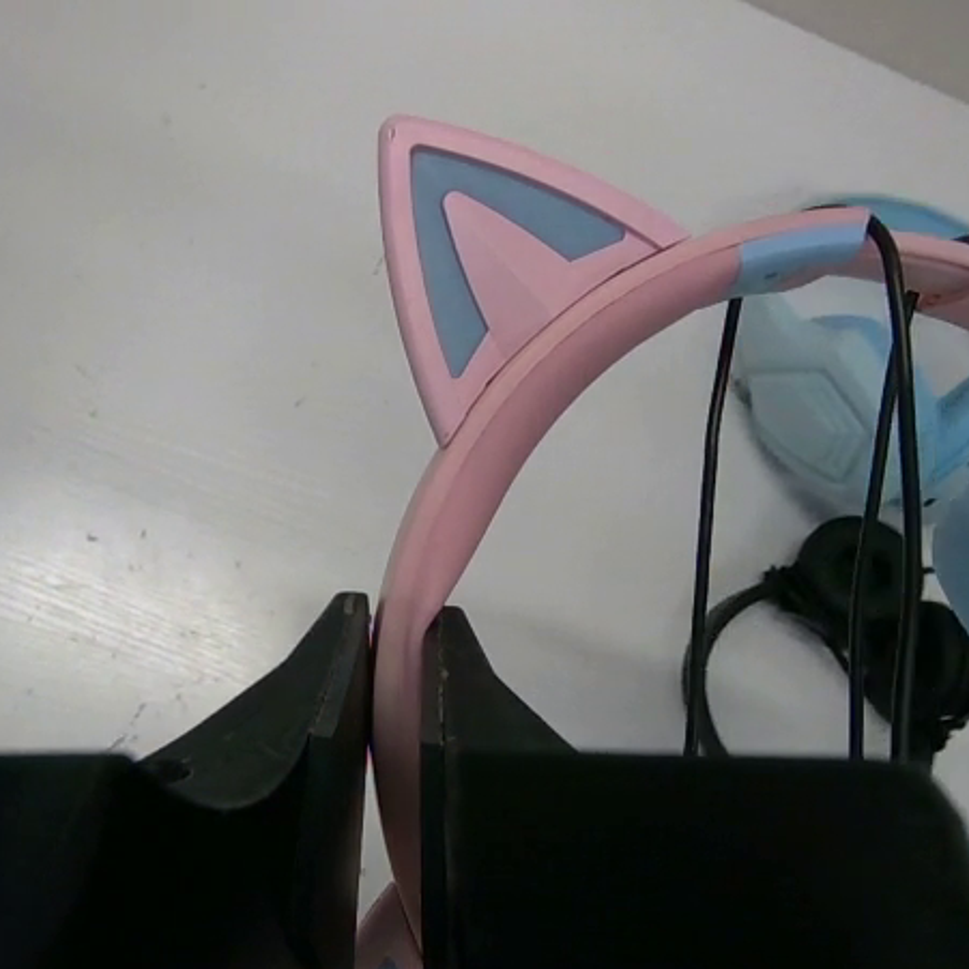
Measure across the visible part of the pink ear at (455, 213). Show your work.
Real size ≈ 4.0 cm
Edge pixels: (382, 127), (549, 323)
Apparent size = √((549 - 382)² + (323 - 127)²) = 257 px
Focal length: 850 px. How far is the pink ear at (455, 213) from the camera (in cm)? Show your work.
Depth = focal length · real size / apparent size = 850 · 4.0 / 257 = 13.2 cm
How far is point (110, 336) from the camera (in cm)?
46.1
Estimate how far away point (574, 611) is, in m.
0.478
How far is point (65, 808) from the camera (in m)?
0.035
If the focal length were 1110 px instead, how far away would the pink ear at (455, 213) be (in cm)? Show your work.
Depth = focal length · real size / apparent size = 1110 · 4.0 / 257 = 17.3 cm
